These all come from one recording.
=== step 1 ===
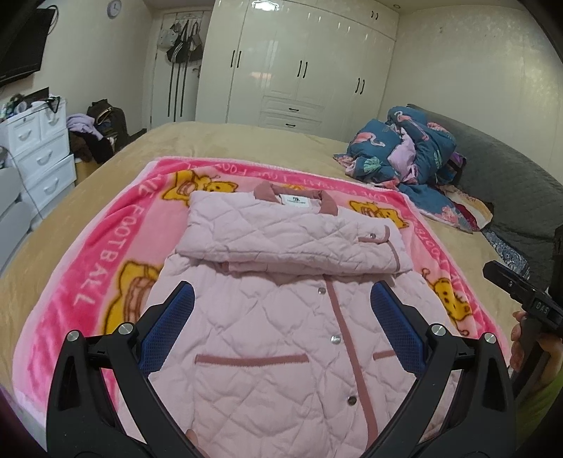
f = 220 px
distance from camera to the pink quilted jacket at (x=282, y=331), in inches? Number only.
10.9
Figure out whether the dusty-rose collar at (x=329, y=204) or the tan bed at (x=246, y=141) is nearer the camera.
dusty-rose collar
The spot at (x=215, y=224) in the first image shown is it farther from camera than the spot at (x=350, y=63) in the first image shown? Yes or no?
no
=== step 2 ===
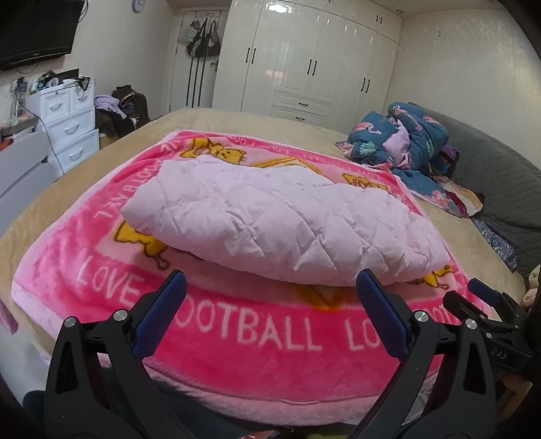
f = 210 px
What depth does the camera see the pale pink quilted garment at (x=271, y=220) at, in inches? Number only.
10.4
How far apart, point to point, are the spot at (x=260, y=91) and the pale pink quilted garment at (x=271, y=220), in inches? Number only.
103.2
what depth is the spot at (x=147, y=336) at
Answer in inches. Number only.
2.5
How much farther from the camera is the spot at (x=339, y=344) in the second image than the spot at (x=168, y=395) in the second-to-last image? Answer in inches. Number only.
2.8
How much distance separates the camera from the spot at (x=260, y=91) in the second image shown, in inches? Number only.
92.1
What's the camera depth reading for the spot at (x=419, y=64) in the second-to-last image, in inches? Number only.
63.0
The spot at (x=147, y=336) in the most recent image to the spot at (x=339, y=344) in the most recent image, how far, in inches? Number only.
10.1
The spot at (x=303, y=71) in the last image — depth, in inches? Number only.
86.1
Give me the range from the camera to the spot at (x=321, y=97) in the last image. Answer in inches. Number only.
94.4
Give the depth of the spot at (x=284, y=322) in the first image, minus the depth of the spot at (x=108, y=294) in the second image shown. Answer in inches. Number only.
3.3
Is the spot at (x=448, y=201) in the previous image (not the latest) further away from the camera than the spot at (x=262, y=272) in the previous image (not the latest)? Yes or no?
yes
